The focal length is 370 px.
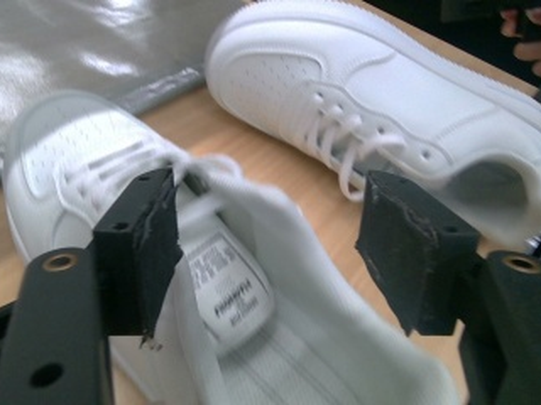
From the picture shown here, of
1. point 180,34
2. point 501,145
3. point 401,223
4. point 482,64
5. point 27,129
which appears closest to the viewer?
point 401,223

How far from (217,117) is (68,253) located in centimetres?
26.6

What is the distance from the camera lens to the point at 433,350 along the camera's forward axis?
0.775 feet

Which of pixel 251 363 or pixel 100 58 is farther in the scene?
pixel 100 58

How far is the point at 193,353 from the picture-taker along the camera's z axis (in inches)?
4.58

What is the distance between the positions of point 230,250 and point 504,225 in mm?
219

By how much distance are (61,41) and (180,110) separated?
0.143m

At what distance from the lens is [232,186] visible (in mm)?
149

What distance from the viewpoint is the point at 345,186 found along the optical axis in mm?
273

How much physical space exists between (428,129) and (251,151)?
136mm

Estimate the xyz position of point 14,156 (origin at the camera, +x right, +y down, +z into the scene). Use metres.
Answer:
(-0.141, -0.026, 0.192)

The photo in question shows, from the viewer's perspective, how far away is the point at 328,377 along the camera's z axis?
18.0 centimetres

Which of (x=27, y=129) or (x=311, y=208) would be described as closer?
(x=27, y=129)

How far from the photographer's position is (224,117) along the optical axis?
327mm

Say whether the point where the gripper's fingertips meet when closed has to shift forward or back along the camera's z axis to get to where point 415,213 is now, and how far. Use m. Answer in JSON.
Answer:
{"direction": "back", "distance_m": 0.027}

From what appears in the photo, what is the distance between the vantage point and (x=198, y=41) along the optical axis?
39.1 centimetres

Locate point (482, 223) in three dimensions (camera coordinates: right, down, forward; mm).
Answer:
(163, 16, 293)

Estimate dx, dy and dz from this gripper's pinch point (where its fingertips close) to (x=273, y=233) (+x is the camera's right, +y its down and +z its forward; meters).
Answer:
(-0.001, 0.006, 0.040)

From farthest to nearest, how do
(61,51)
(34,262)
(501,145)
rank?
(61,51) → (501,145) → (34,262)

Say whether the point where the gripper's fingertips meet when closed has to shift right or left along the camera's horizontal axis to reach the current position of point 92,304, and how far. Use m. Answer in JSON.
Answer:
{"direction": "left", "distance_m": 0.032}

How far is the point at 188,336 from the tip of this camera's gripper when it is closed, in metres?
0.046

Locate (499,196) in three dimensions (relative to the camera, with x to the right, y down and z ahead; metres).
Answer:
(0.185, -0.005, 0.307)

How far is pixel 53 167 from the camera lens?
181 mm

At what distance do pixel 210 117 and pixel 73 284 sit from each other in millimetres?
274

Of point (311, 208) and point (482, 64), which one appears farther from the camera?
point (482, 64)

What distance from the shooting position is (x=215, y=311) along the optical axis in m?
0.161

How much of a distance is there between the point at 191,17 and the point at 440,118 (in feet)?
1.018
